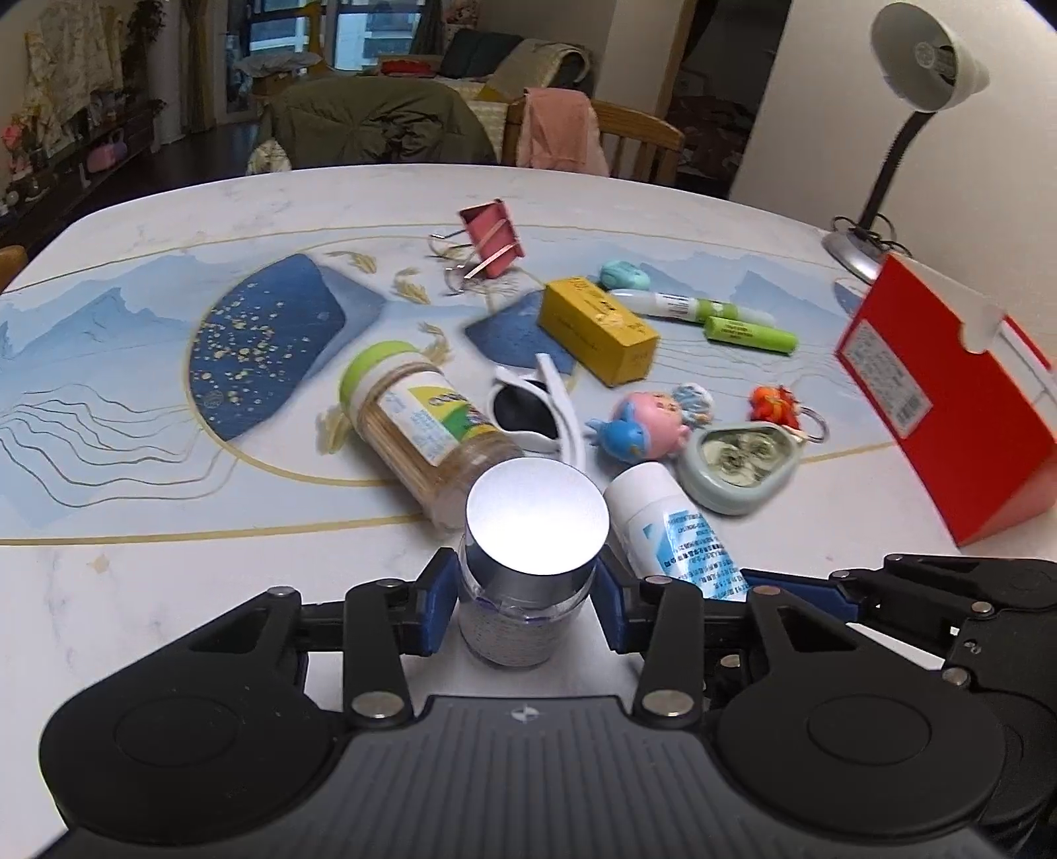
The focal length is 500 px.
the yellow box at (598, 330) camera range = 27.2 cm
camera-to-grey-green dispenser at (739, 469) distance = 23.8 cm
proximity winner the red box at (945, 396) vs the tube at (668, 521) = The tube
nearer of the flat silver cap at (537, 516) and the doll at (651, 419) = The flat silver cap
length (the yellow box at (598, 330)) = 8.2 cm
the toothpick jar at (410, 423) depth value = 18.5 cm
